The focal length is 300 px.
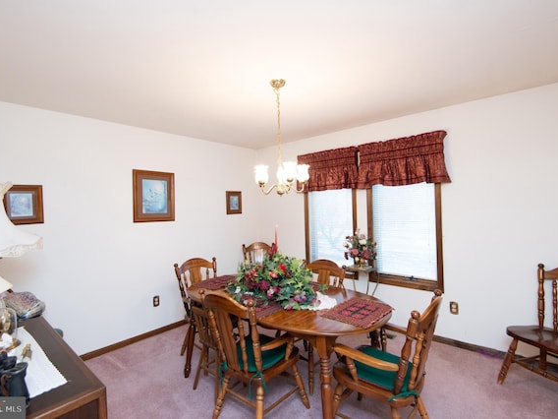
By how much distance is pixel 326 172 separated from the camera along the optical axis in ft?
13.0

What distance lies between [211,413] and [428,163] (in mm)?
2998

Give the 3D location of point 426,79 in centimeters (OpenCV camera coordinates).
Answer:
(116, -102, 238)

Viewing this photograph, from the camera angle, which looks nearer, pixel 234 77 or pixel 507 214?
pixel 234 77

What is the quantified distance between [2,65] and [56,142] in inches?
38.5

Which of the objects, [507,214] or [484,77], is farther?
[507,214]

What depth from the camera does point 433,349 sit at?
3.05m

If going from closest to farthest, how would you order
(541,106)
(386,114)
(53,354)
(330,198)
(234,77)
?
(53,354), (234,77), (541,106), (386,114), (330,198)

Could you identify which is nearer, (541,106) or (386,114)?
(541,106)

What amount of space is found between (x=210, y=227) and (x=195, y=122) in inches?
59.4

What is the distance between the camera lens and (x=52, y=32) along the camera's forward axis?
1.59 meters

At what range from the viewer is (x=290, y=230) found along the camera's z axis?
4435 mm

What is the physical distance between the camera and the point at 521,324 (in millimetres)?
2760

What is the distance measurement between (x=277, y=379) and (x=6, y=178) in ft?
9.45

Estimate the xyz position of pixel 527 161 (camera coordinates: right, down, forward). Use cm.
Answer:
(220, -42, 271)

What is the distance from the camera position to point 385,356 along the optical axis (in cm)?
195

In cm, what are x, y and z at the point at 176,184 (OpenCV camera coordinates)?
(-130, -32, 376)

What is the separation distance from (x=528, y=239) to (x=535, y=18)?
74.0 inches

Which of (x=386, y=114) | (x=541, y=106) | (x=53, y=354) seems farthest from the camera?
(x=386, y=114)

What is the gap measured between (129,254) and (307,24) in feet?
9.55

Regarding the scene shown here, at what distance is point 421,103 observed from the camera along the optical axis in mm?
2954

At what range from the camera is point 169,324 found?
12.0 ft

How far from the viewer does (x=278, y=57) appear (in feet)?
6.40
